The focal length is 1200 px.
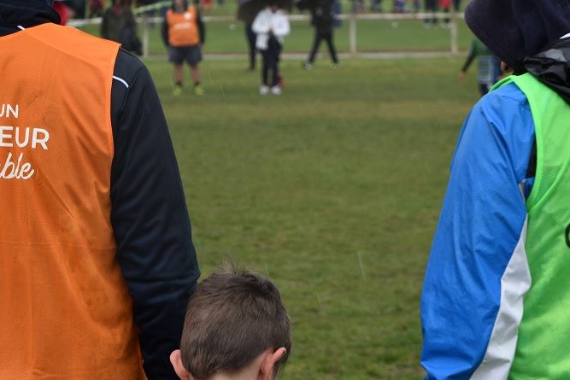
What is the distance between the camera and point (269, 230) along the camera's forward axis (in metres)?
9.68

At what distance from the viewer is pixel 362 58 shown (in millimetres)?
32378

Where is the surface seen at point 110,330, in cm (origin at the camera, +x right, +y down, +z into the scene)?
(-35, 28, 240)

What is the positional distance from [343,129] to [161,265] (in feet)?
47.2

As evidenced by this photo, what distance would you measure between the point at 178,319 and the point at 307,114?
1630cm

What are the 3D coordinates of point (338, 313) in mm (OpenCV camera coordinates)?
(325, 749, 7232)

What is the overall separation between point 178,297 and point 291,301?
5101mm

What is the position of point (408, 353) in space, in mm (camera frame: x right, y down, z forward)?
(672, 890, 6498)

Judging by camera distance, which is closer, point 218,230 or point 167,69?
point 218,230

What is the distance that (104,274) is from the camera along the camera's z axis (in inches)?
93.8

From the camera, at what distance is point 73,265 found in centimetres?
235

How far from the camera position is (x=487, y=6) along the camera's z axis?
2621 mm

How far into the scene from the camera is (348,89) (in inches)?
908

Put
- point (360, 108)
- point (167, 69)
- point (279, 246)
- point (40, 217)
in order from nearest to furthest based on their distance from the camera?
point (40, 217), point (279, 246), point (360, 108), point (167, 69)

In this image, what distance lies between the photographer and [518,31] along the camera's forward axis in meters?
2.59

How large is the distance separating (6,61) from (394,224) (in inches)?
312

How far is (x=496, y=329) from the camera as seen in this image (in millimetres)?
2320

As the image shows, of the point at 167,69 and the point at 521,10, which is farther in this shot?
the point at 167,69

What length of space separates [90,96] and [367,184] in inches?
387

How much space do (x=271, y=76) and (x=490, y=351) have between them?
20.2 meters

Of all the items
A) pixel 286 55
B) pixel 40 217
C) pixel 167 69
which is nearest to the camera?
pixel 40 217

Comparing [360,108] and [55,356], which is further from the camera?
[360,108]

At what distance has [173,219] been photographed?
7.83ft
